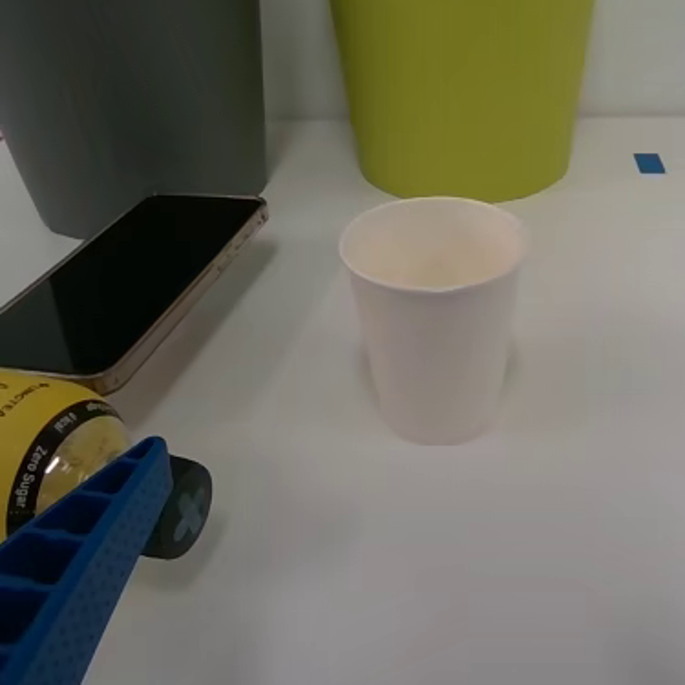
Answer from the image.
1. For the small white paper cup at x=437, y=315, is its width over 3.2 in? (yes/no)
No
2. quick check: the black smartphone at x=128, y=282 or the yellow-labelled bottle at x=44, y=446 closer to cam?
yellow-labelled bottle
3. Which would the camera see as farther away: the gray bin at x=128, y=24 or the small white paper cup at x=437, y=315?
gray bin
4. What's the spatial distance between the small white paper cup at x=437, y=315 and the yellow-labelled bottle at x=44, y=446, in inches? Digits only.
5.0
